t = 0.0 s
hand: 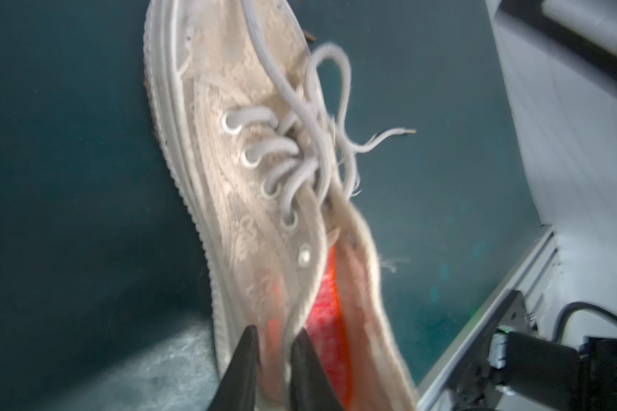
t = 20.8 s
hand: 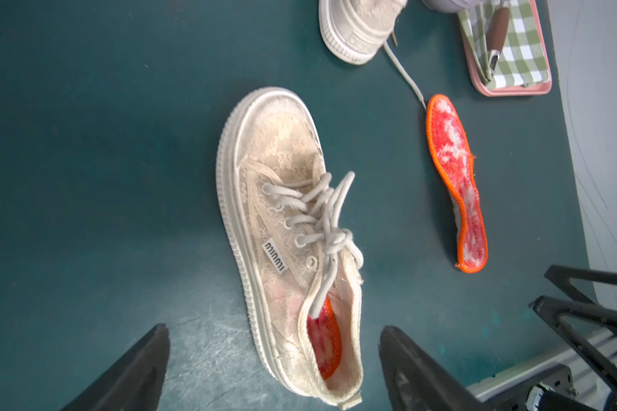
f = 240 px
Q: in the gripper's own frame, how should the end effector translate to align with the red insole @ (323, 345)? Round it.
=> Slide 4 centimeters to the right and 9 centimeters down.
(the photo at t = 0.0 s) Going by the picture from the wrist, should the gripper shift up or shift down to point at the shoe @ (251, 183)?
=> Up, toward the shoe @ (251, 183).
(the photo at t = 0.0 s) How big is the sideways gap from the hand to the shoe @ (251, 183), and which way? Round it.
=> My estimate is 1 centimeter to the left.
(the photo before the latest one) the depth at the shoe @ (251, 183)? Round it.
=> I'd say 11 centimeters.
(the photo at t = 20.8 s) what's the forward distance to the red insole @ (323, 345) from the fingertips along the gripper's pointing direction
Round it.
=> 6 centimeters along the approach axis.
